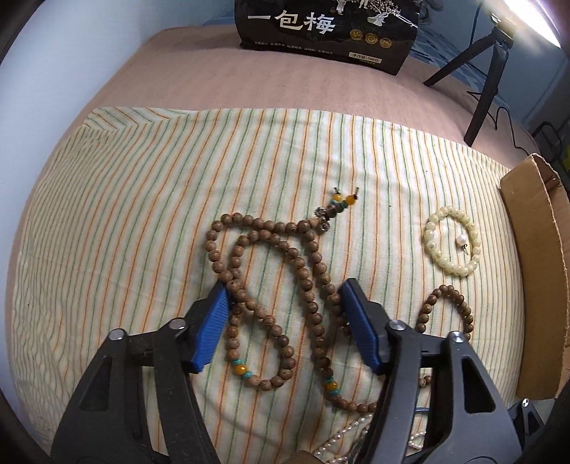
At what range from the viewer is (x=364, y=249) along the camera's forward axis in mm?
125

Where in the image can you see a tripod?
(495, 74)

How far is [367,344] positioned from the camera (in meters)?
0.07

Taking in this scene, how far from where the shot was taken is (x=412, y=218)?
135mm

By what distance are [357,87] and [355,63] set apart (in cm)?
7.3

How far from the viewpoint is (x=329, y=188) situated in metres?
0.14

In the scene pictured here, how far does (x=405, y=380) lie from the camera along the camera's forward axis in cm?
4.5

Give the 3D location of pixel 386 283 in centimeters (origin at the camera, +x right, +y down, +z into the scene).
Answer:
(6.0, 3.4, 11.7)

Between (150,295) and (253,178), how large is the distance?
9.8cm

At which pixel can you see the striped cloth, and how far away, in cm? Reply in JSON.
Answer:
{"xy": [124, 199], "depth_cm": 12.7}

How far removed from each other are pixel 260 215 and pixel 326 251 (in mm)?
44

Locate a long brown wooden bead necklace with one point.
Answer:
(302, 273)

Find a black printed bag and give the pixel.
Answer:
(324, 28)

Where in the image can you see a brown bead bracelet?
(445, 310)

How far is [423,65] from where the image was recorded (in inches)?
10.68

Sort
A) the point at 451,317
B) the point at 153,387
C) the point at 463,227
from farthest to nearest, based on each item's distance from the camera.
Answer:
the point at 463,227 → the point at 451,317 → the point at 153,387

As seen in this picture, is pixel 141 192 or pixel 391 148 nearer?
pixel 141 192

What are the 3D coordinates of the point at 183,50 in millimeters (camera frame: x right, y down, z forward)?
(-158, -271, 231)

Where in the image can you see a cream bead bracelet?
(450, 246)

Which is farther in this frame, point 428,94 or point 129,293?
point 428,94

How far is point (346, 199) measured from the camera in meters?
0.14

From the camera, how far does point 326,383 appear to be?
94 mm
